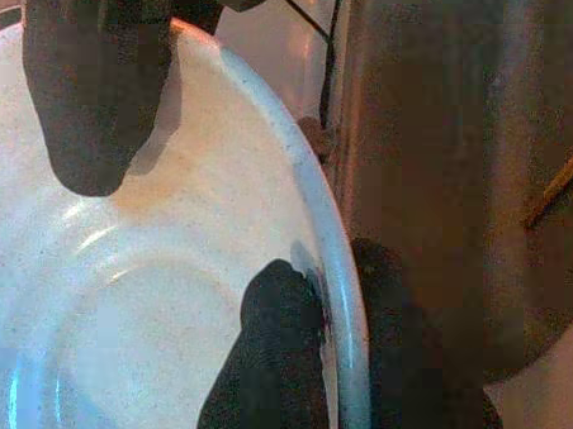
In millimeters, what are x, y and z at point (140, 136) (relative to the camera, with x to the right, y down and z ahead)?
(-35, -19, 125)

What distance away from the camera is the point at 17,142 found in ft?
0.497

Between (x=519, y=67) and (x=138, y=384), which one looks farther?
(x=519, y=67)

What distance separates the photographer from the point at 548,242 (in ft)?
1.450

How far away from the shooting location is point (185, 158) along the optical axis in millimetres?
130

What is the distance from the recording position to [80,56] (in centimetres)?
10.8

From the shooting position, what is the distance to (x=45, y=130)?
13.2cm

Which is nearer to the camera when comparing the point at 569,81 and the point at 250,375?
the point at 250,375

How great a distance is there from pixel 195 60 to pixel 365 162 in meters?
0.425

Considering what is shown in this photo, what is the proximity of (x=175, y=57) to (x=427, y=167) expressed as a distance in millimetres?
444

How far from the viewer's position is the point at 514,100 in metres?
0.517

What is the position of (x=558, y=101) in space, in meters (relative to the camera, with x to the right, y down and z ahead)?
(0.250, -0.103, 0.478)

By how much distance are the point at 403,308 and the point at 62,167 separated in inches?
4.07

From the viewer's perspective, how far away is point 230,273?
5.10 inches

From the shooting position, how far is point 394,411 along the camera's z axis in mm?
61

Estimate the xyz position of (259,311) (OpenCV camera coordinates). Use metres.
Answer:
(-0.004, 0.015, 0.078)

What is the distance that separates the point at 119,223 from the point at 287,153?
8.5cm

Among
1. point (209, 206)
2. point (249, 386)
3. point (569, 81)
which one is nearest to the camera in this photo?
point (249, 386)

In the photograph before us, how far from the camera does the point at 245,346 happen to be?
0.234 feet

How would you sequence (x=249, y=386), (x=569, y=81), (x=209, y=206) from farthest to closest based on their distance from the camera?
(x=569, y=81)
(x=209, y=206)
(x=249, y=386)

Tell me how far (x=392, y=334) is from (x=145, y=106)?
7.8cm

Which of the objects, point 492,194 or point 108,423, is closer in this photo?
point 108,423

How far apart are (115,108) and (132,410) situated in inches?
3.23
